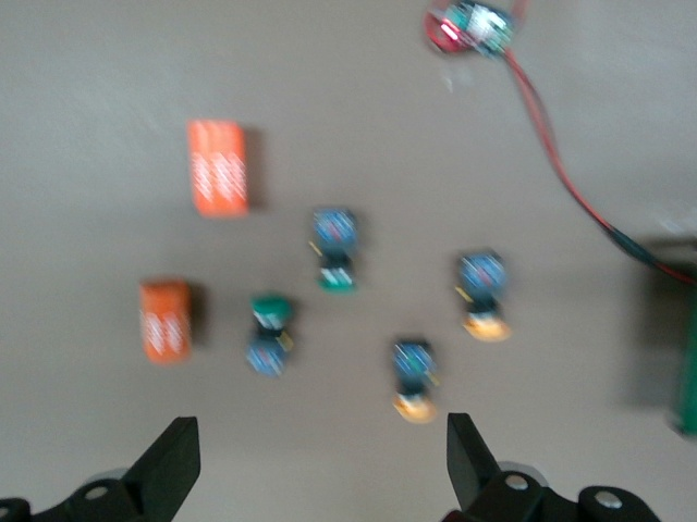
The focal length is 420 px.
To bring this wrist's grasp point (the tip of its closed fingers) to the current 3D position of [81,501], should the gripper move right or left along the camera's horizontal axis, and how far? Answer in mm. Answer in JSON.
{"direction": "left", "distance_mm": 54}

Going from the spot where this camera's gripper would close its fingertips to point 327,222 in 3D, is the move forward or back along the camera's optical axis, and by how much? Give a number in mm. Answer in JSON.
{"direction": "forward", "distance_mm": 230}

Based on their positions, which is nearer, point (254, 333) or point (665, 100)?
point (665, 100)

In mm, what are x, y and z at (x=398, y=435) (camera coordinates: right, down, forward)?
(53, 196, 484)

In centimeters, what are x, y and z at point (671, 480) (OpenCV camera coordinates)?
(35.0, 23.5, 46.0)

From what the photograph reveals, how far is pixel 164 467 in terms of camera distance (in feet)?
0.403

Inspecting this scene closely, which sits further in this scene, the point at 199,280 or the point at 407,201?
the point at 199,280

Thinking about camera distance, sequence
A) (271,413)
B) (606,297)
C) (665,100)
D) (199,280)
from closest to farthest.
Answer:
(665,100)
(606,297)
(199,280)
(271,413)

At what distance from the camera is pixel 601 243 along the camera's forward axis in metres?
0.398

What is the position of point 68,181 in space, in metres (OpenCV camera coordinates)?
(-0.298, -0.089, 0.439)

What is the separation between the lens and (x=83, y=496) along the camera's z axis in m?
0.102

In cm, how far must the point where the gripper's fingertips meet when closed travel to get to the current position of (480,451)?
6.5

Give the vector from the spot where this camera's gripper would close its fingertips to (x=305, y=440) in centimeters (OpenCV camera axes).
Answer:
(-4.5, 14.6, 33.6)

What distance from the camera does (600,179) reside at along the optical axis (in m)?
0.383

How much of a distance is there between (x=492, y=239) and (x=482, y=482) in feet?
1.066

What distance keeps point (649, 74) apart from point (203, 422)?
22.79 inches

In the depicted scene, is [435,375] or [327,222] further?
[435,375]

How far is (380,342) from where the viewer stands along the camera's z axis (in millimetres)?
455

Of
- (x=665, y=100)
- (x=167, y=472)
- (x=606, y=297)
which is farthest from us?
(x=606, y=297)

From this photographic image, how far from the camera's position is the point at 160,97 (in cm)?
40.5

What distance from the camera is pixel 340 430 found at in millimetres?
491

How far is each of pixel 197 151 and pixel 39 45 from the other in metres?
0.197

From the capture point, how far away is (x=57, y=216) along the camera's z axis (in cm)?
45.2

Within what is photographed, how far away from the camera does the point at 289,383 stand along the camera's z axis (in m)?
0.481

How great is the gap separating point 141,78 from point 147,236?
0.156 meters

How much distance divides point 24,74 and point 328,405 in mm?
462

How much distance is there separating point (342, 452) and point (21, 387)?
1.341 feet
